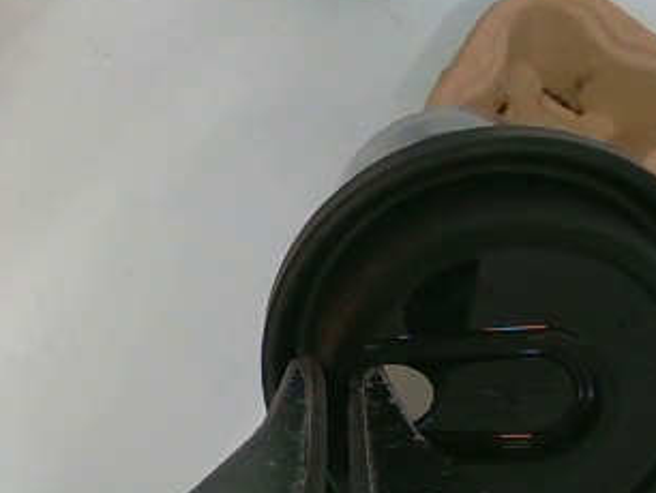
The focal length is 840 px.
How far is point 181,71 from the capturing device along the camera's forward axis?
0.391 metres

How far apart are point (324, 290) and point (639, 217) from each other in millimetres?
58

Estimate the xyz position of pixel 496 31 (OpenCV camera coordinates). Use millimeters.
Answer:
(68, -87, 342)

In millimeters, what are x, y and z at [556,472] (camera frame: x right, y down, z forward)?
(44, 43, 158)

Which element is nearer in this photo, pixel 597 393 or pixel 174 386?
pixel 597 393

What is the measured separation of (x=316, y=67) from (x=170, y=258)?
0.112m

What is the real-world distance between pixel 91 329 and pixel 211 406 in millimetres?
64

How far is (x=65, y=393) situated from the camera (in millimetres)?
373

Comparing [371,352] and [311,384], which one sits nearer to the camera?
[311,384]

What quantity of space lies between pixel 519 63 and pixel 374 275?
0.821ft

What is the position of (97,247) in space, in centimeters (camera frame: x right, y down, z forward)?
(-10.4, 0.1, 38.0)

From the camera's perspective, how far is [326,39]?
15.70 inches

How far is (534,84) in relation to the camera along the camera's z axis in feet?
1.247

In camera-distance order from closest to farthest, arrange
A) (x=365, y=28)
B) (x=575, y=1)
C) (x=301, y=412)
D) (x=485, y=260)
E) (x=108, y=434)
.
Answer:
(x=301, y=412) < (x=485, y=260) < (x=575, y=1) < (x=108, y=434) < (x=365, y=28)

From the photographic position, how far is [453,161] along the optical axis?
0.147 metres

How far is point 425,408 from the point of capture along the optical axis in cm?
15.8

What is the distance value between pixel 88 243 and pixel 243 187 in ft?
0.242

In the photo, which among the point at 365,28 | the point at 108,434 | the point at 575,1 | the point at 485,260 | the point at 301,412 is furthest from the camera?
the point at 365,28

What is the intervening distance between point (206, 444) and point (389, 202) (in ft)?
0.839

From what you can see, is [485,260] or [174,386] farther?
[174,386]

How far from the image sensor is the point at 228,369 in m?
0.381

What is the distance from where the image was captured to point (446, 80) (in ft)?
1.108

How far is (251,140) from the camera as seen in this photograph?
1.283ft
